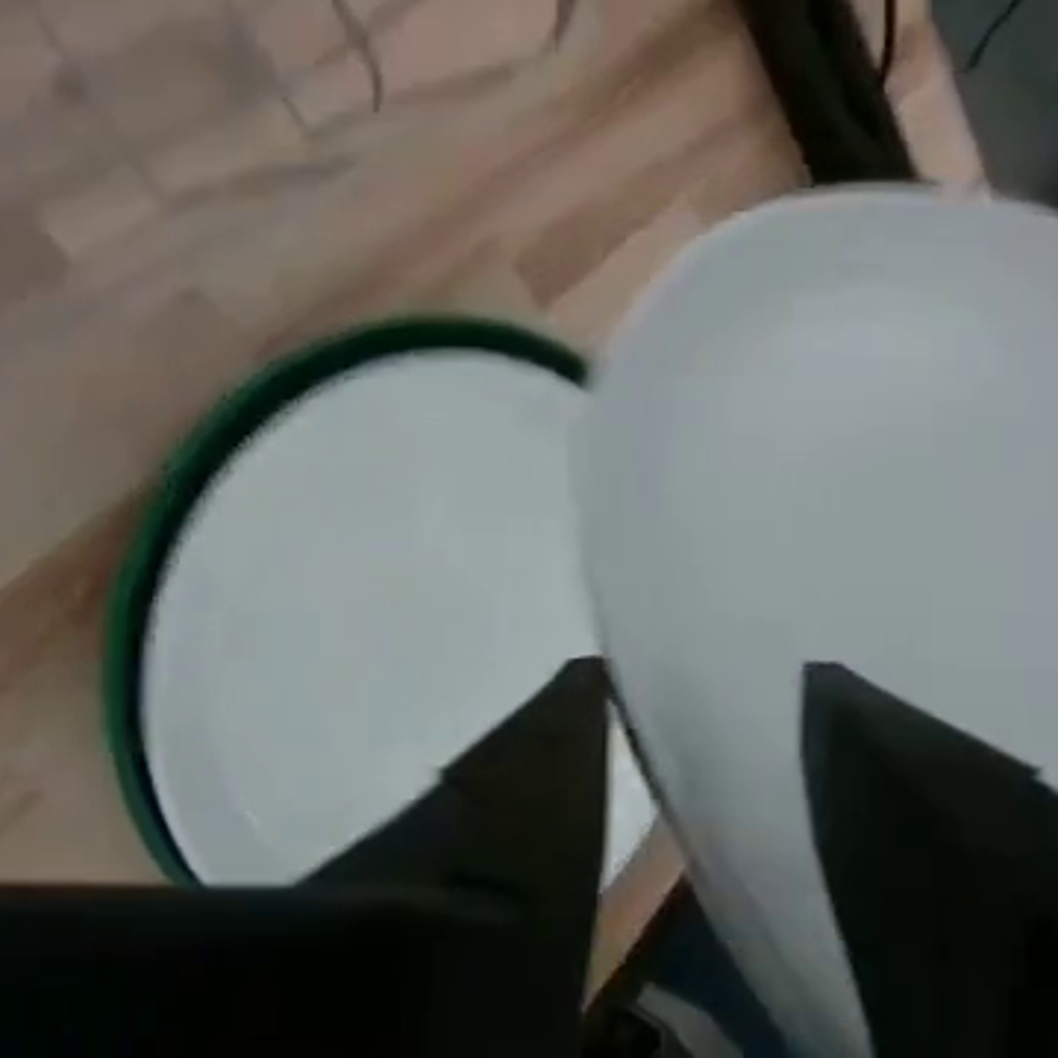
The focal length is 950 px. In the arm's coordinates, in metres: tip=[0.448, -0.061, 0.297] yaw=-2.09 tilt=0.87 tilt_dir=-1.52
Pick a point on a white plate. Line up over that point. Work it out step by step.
White plate: pixel (371, 606)
Going straight down, the gripper lands at: (41, 644)
Offset right in the picture ≈ 0.091 m
Offset up in the picture ≈ 0.012 m
Picture right, in the arm's axes = (cos(yaw), sin(yaw)) = (cos(-2.09), sin(-2.09)) = (-0.496, -0.868)
Picture up, in the arm's axes = (-sin(yaw), cos(yaw)) = (0.868, -0.496)
Move = offset right × picture right + offset up × picture up = 0.091 × (-0.496, -0.868) + 0.012 × (0.868, -0.496) = (-0.035, -0.085) m
Goal = tip + move = (0.448, -0.061) + (-0.035, -0.085) = (0.413, -0.146) m
Distance to move = √((-0.035)² + (-0.085)²) = 0.092 m
Lined up before moving (within 0.02 m)? 0.092 ≥ 0.02, so no
